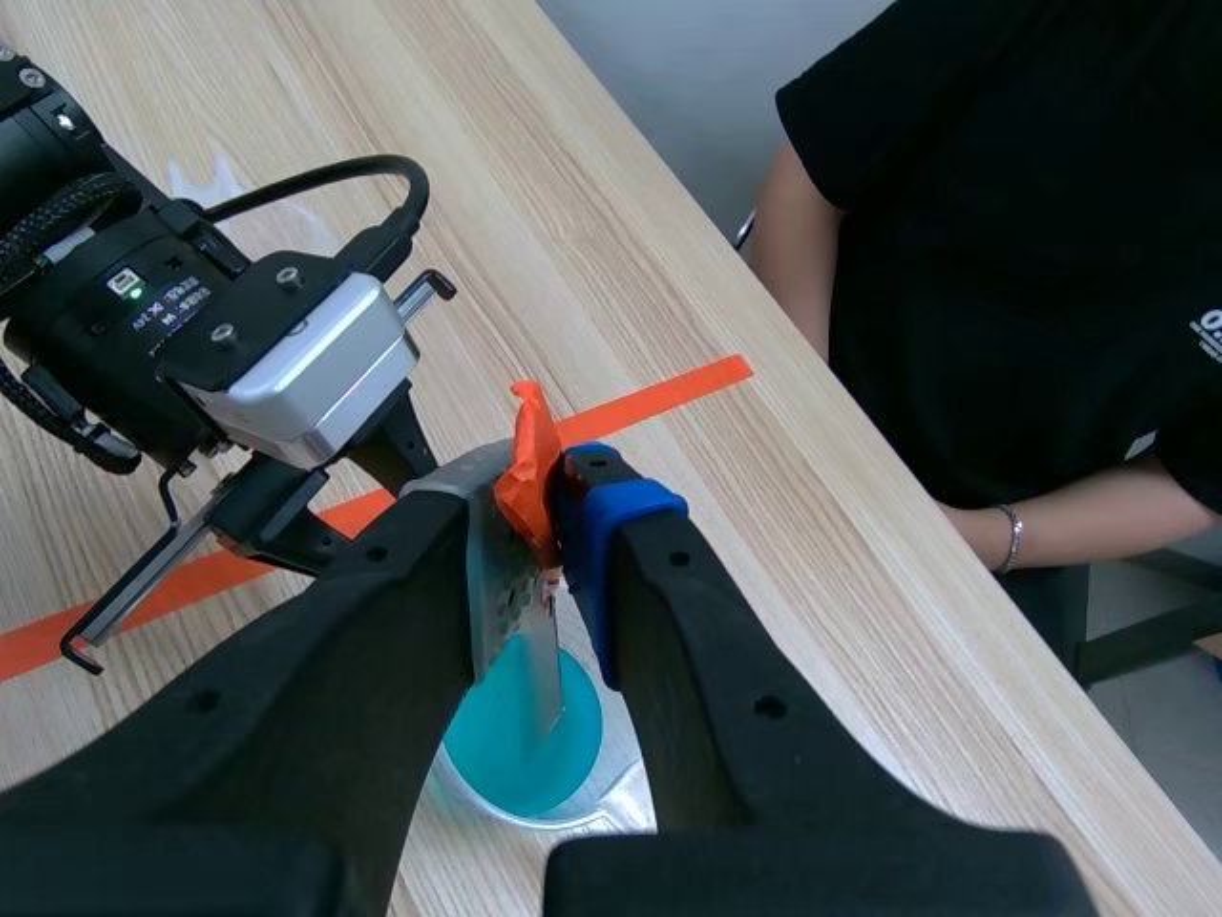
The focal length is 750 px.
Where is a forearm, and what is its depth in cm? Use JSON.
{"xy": [795, 234], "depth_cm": 69.7}
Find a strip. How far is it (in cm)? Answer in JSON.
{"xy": [31, 644], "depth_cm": 31.8}
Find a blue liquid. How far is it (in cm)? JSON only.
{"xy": [524, 774], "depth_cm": 32.9}
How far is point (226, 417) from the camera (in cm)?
18.2
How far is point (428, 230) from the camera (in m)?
0.501
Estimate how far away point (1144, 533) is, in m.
0.670
